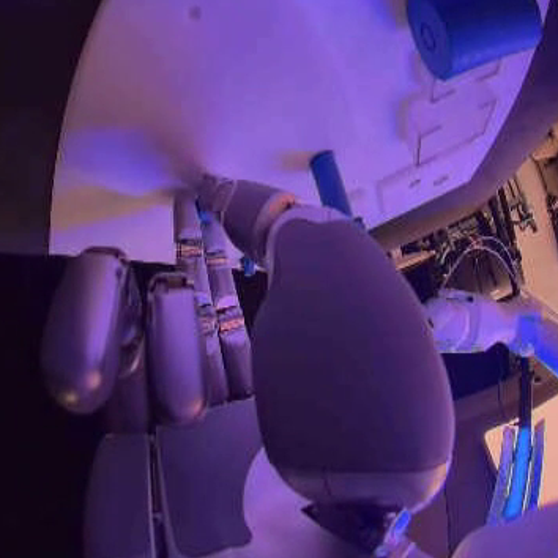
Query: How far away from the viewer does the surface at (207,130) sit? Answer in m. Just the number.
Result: 0.10
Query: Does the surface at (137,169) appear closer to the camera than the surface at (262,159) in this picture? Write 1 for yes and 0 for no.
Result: 1
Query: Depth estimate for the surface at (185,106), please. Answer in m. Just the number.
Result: 0.08
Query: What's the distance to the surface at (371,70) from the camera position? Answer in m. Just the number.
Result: 0.08
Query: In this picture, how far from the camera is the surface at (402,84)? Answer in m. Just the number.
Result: 0.09
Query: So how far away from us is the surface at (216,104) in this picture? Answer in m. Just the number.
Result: 0.08
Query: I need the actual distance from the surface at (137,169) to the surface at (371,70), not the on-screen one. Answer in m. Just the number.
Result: 0.13
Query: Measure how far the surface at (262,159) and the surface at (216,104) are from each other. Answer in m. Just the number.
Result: 0.05
